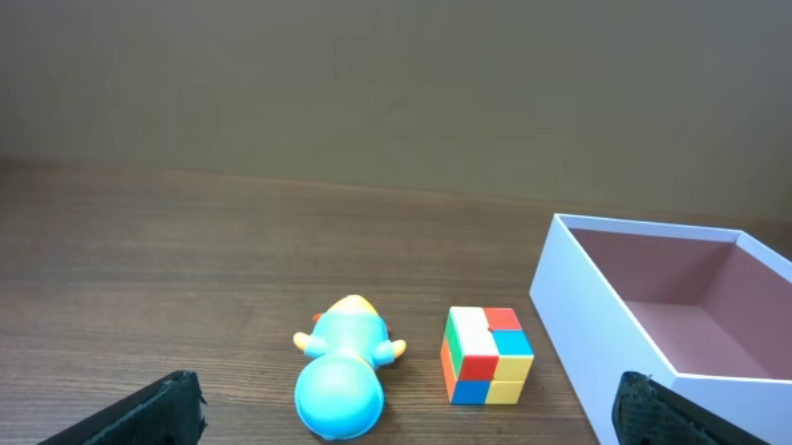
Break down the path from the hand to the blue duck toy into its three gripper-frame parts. 4 cm left, 12 cm down, 11 cm forward
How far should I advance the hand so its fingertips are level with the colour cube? about 15 cm
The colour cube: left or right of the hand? right
